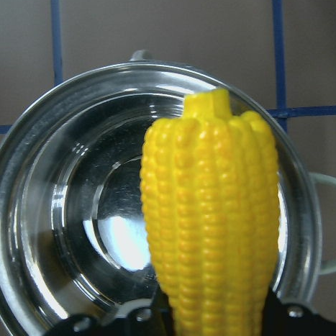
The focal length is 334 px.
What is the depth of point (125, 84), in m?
0.25
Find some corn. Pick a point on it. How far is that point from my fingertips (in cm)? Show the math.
Where the fingertips would meet: at (210, 284), depth: about 16.0 cm
Corn: at (207, 221), depth: about 11.4 cm
Ahead = object depth - fingertip depth = 11.4 - 16.0 = -4.6 cm
Right of the fingertips: about -0.4 cm
Down from the fingertips: about -3.8 cm
Total distance = sqrt(ahead^2 + right^2 + down^2) = sqrt((-4.6)^2 + (-0.4)^2 + (-3.8)^2) = 6.0 cm
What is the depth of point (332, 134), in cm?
35.3
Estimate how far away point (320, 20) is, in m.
0.36
